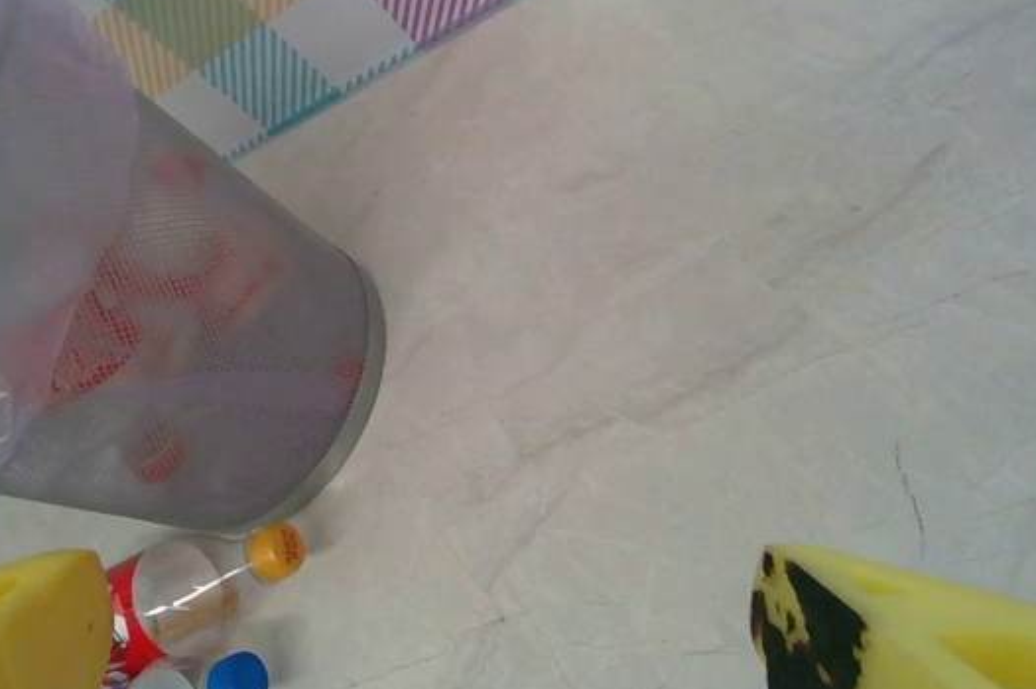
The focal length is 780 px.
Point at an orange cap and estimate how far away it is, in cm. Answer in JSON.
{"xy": [278, 550], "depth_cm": 42.5}
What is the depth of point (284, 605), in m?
0.46
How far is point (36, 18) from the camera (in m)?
0.33
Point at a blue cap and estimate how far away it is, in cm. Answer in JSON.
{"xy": [239, 678], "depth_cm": 40.7}
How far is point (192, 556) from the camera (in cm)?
46.2
